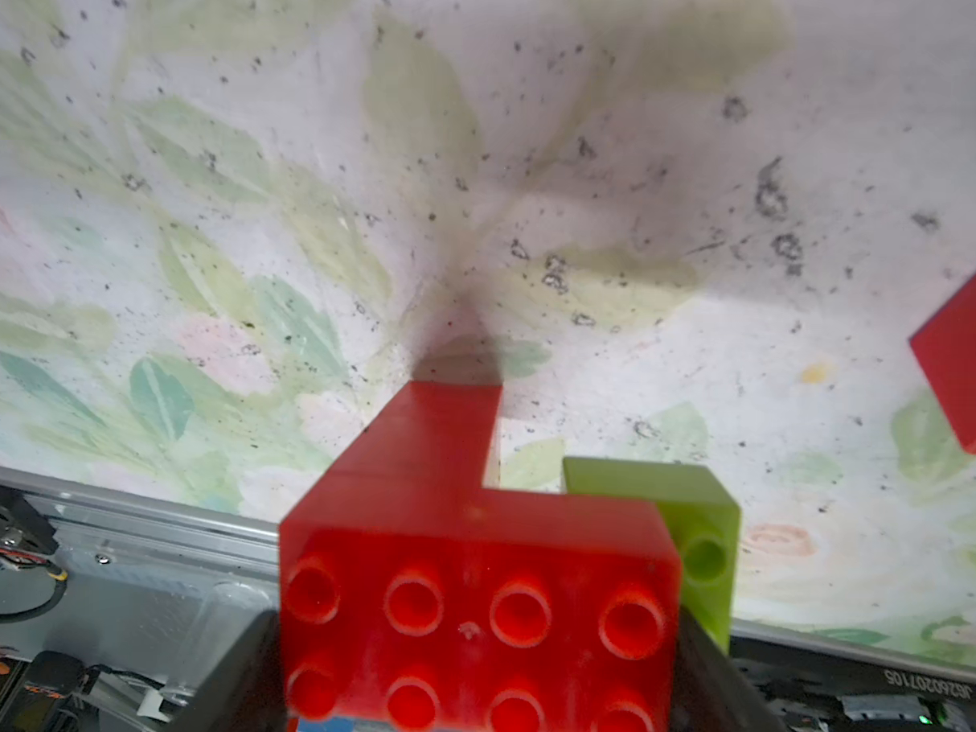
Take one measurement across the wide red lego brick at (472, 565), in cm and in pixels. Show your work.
Actual size: about 6.2 cm
Edge pixels: (280, 546), (678, 586)
Size in pixels = sqrt((678 - 280)^2 + (586 - 546)^2) = 400 px
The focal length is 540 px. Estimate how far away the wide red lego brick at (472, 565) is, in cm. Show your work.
Depth = focal length * actual size / size in pixels = 540 * 6.2 / 400 = 8.4 cm
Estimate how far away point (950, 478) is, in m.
0.176
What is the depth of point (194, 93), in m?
0.125
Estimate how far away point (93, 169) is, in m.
0.144
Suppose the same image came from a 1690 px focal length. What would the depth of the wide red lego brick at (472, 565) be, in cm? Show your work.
Depth = focal length * actual size / size in pixels = 1690 * 6.2 / 400 = 26.2 cm
